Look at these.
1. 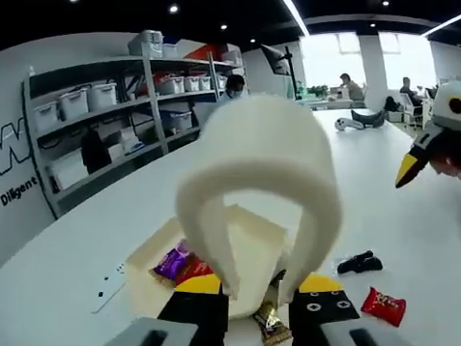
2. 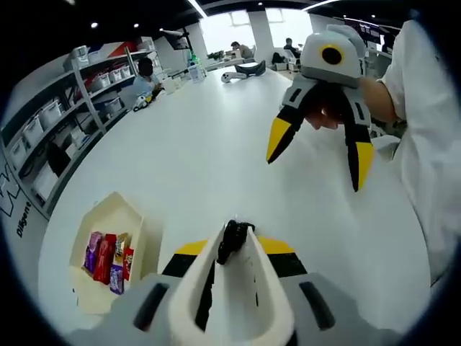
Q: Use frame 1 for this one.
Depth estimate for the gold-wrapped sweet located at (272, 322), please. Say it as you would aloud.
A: One hundred forty-two millimetres
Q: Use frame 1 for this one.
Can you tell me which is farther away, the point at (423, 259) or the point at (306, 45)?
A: The point at (306, 45)
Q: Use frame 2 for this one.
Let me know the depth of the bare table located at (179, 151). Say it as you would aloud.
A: Two hundred ninety-six millimetres
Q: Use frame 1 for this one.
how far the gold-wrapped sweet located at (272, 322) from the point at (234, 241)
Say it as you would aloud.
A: One hundred thirty-nine millimetres
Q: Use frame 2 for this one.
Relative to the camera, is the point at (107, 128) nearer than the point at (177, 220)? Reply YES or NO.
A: NO
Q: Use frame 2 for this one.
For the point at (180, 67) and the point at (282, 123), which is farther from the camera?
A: The point at (180, 67)
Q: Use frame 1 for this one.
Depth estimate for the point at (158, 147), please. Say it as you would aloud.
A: Two thousand five hundred sixteen millimetres
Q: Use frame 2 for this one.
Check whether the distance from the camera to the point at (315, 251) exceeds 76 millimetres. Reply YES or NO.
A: YES
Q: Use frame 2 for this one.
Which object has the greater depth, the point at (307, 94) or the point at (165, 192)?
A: The point at (165, 192)
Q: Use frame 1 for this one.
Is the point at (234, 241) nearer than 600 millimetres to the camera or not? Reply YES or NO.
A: YES
